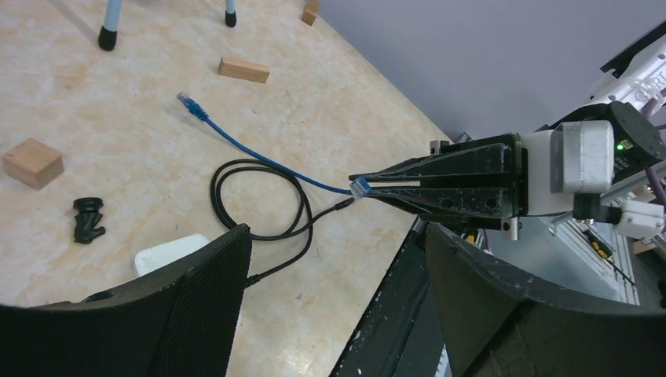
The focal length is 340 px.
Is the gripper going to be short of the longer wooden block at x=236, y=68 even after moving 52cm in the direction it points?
no
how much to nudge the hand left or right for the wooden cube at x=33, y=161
27.4cm to the left
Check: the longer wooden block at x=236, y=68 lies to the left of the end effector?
yes
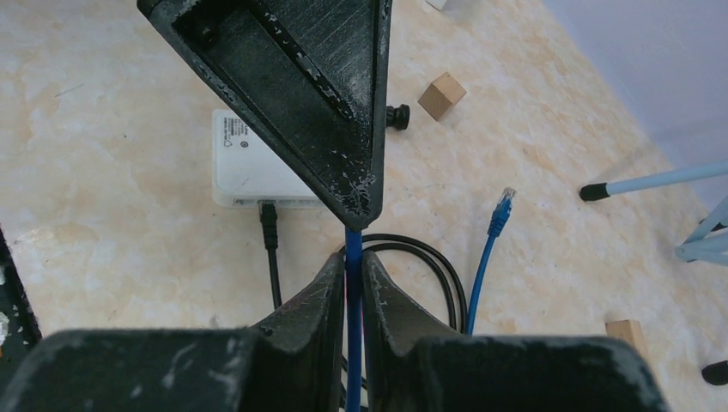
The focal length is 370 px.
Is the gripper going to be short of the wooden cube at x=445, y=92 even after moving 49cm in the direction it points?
no
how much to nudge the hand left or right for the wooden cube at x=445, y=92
8.4cm to the right
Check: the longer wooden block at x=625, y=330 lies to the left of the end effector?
no
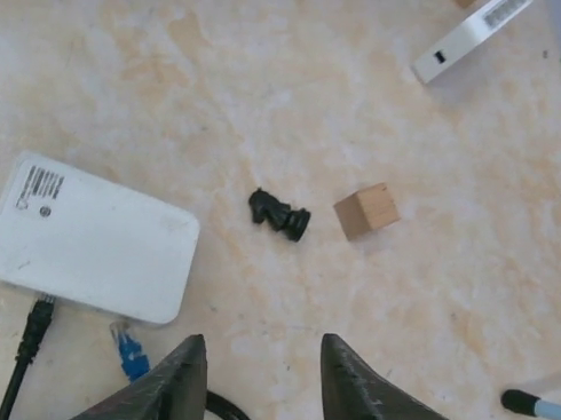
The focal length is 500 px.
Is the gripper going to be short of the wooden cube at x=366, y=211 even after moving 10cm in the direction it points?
yes
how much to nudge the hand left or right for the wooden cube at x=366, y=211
6.7cm to the right
